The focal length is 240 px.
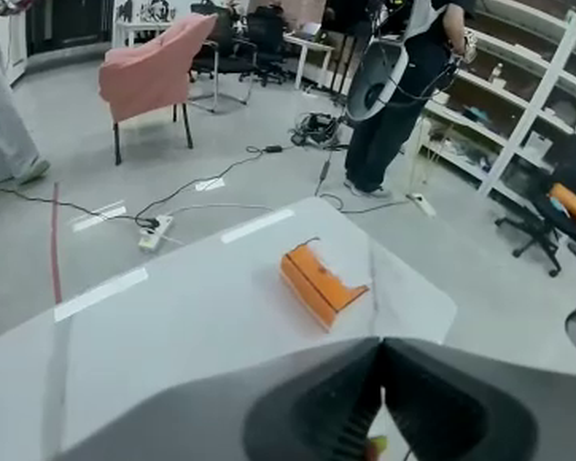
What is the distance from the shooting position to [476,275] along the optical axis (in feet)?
3.471

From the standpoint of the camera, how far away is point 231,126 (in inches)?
79.96

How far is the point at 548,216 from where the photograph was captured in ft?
3.050

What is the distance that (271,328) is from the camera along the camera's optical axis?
1.347ft

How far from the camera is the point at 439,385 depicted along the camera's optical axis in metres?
0.062

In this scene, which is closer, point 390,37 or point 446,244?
point 390,37

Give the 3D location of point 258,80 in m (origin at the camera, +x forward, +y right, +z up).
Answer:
(3.483, -0.581, 2.278)

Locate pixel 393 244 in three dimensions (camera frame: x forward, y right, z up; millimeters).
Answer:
(1196, 556, -78)

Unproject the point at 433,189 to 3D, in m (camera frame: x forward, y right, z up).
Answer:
(1.714, 1.183, 0.343)

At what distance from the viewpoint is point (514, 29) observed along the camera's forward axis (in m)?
1.268

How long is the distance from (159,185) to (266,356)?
126.8cm

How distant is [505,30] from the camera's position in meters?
1.358

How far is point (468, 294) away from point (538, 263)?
97.3 centimetres

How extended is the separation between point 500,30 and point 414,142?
1717mm

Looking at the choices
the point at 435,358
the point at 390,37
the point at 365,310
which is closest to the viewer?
the point at 435,358

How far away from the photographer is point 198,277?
1.546 ft

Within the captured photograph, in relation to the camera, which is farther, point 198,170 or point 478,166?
point 478,166

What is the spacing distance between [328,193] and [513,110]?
2.236 m

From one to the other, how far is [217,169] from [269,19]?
306.3 centimetres

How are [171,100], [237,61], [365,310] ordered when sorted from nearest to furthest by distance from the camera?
1. [365,310]
2. [171,100]
3. [237,61]

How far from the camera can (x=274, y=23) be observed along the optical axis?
9.928ft

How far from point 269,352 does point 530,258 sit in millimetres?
1984

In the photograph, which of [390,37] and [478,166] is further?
[478,166]
